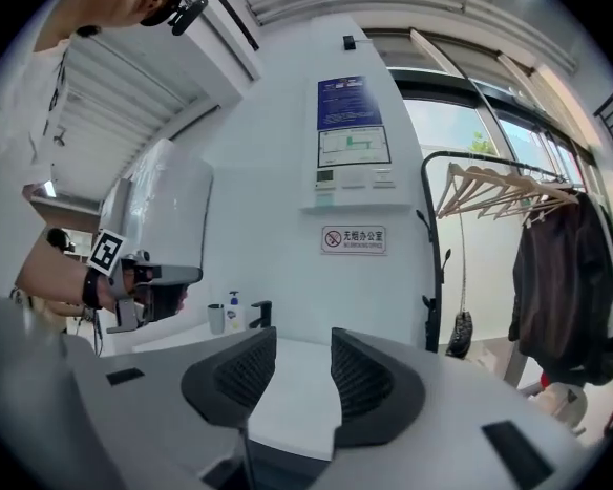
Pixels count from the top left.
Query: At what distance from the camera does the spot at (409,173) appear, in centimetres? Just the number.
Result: 51.9
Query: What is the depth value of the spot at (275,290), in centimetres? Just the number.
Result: 66.4
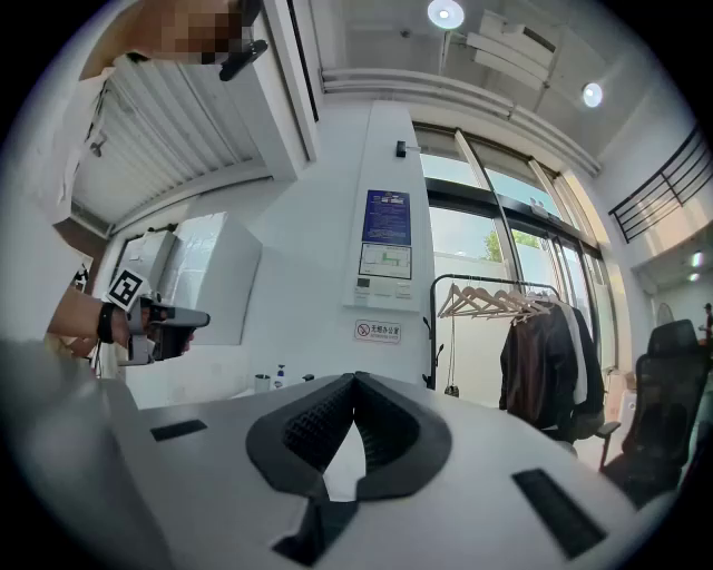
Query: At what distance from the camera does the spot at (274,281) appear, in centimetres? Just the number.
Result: 99.2
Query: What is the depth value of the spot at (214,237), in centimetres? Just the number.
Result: 66.6
